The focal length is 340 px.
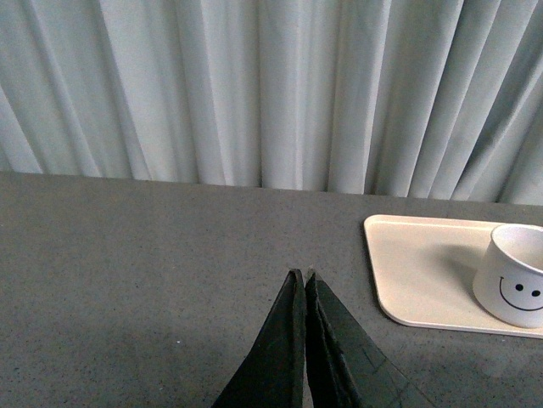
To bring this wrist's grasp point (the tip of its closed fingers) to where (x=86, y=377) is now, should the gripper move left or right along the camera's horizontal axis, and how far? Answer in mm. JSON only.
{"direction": "left", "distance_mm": 190}

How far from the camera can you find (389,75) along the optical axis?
22.23 inches

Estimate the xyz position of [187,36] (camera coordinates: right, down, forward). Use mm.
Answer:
(-136, -277, 542)

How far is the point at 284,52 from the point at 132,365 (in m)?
0.483

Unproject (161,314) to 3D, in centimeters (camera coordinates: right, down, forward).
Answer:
(-13.1, 12.6, 40.3)

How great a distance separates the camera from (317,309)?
8.0cm

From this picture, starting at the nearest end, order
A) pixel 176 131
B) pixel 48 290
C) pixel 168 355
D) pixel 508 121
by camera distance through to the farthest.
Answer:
pixel 168 355 → pixel 48 290 → pixel 508 121 → pixel 176 131

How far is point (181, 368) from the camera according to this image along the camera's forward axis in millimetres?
341

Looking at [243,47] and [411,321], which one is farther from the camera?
[243,47]

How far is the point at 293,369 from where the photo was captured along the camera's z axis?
62 mm

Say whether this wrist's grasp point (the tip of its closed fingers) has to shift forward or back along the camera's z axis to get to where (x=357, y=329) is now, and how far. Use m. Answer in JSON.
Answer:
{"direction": "back", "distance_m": 0.028}

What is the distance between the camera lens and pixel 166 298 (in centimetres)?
42.7

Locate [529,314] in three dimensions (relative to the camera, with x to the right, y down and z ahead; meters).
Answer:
(0.291, 0.119, 0.377)

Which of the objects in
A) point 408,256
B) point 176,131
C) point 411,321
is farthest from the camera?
point 176,131

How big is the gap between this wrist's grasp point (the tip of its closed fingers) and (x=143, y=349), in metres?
0.323

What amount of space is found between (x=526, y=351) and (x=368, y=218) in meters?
0.277

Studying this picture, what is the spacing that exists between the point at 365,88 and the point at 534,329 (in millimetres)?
402

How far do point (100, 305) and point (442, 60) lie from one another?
1.926ft

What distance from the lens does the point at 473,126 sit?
0.564m

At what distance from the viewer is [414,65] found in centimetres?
53.5

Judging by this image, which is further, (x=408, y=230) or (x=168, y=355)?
(x=408, y=230)

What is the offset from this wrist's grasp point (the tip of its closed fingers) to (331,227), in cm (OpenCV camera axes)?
(9.3, 1.0, 47.5)

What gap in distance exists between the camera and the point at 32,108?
2.167ft

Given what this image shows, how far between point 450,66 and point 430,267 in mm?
307

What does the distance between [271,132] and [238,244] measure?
0.223m

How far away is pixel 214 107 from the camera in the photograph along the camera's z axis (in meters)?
0.599

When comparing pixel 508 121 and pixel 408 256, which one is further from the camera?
pixel 508 121
